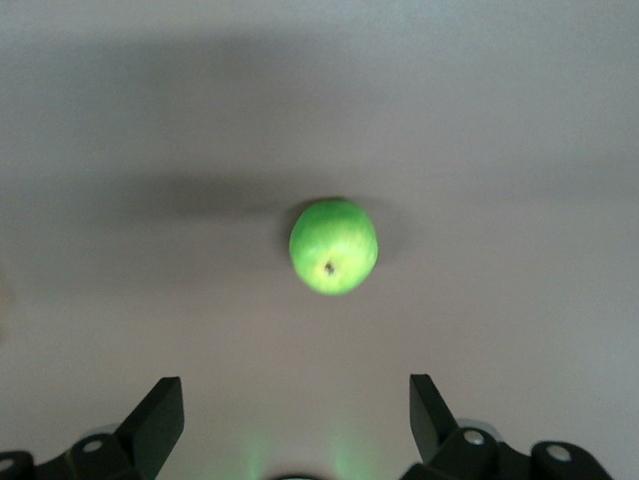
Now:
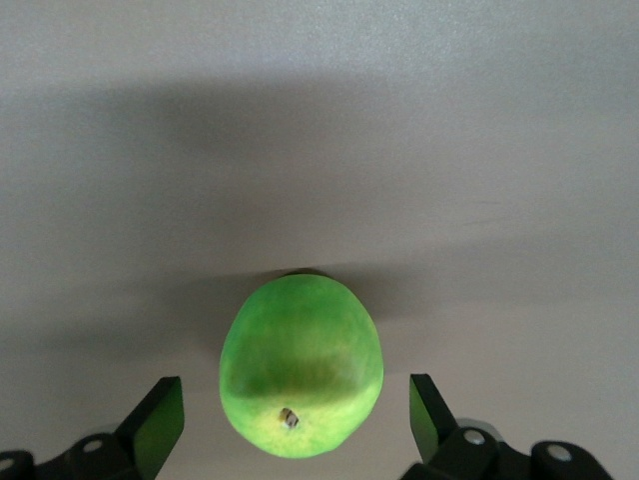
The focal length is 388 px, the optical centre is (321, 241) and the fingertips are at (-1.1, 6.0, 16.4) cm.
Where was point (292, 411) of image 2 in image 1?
[331, 264]
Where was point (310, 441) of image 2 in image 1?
[338, 282]
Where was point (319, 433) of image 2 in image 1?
[344, 277]
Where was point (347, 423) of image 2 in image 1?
[359, 272]
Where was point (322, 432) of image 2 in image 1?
[346, 277]
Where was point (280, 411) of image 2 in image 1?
[325, 264]
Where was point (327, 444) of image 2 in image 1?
[348, 284]
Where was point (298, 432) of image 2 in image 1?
[333, 276]
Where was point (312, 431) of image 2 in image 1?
[340, 276]
